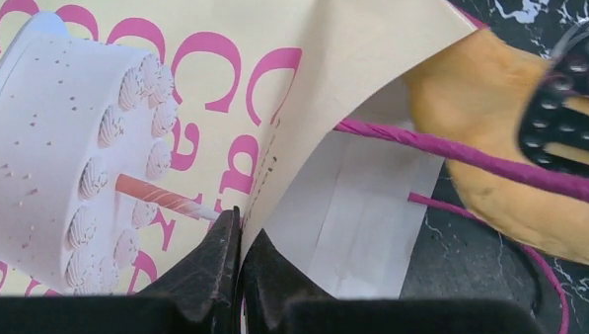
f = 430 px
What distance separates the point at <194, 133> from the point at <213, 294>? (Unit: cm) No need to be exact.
9 centimetres

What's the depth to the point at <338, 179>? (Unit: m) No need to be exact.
0.26 metres

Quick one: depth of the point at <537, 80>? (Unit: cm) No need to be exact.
13 centimetres

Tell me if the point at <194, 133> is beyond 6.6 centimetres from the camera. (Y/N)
Y

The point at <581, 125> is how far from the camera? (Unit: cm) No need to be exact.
13 centimetres

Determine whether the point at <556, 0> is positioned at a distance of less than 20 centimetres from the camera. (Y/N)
N

